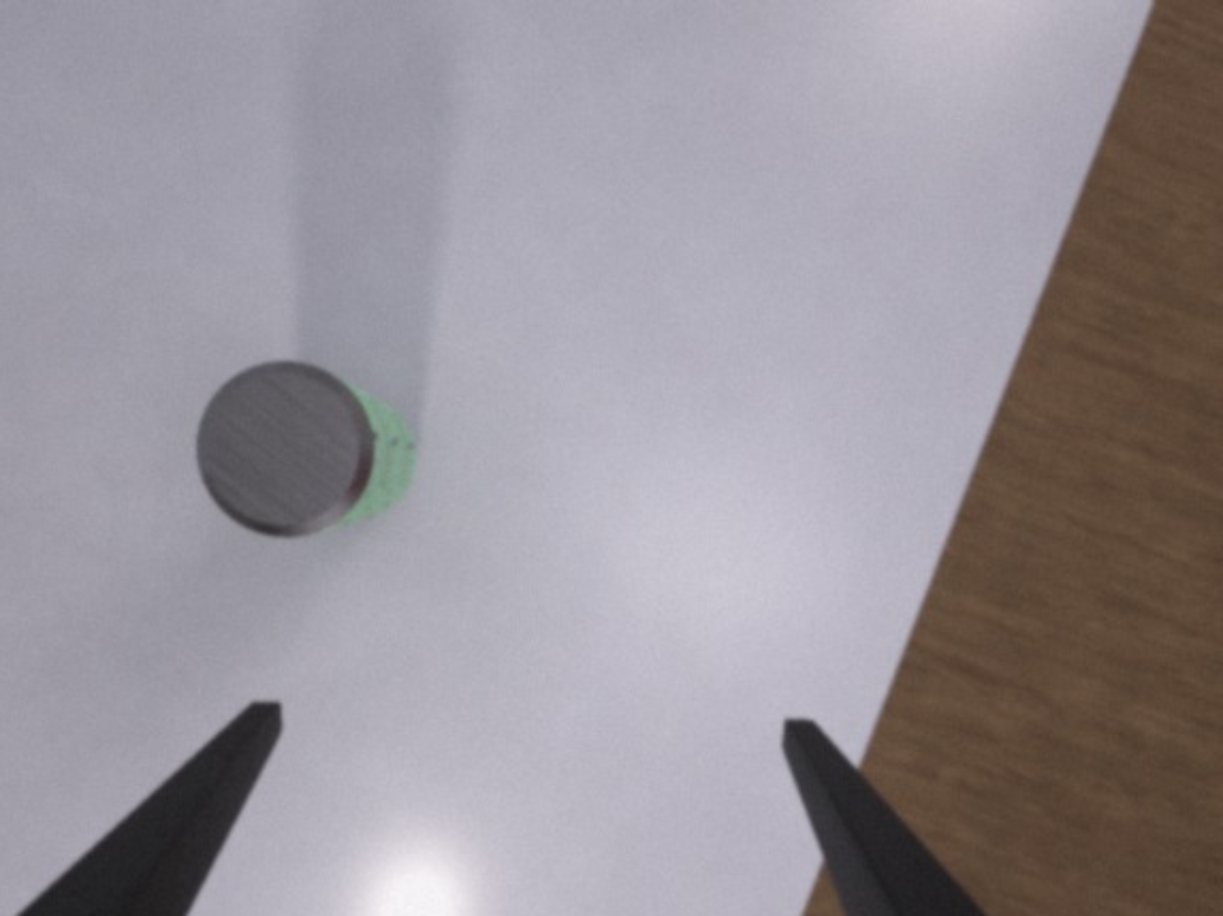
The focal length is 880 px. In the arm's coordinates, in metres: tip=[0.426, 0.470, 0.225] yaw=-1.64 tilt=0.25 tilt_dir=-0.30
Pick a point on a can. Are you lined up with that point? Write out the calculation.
Can: at (302, 451)
Spot straight below the gripper: (515, 569)
Gap right in the image ≈ -0.066 m
Gap up in the image ≈ 0.049 m
Image right, in the arm's axes = (cos(yaw), sin(yaw)) = (cos(-1.64), sin(-1.64)) = (-0.069, -0.998)
Image up, in the arm's axes = (-sin(yaw), cos(yaw)) = (0.998, -0.069)
Move = gap right × image right + gap up × image up = -0.066 × (-0.069, -0.998) + 0.049 × (0.998, -0.069) = (0.053, 0.062) m
Goal = tip + move = (0.426, 0.470) + (0.053, 0.062) = (0.479, 0.532) m
Distance to move = √(0.053² + 0.062²) = 0.082 m
Lined up (within 0.02 m)? 0.082 ≥ 0.02, so no
